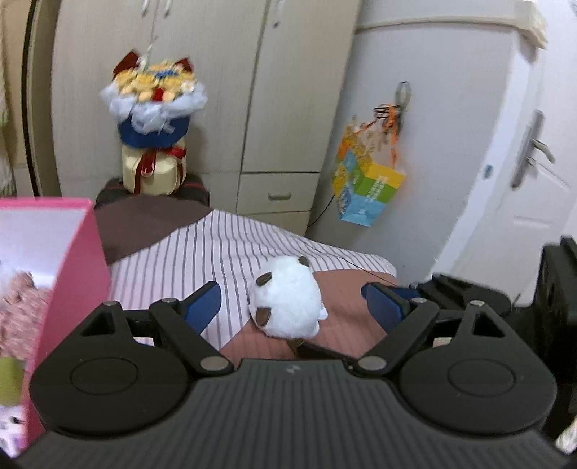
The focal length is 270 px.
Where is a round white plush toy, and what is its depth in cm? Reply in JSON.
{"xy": [285, 305], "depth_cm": 23.3}
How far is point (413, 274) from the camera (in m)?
0.66
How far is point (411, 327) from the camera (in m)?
0.07
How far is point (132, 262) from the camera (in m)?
0.30
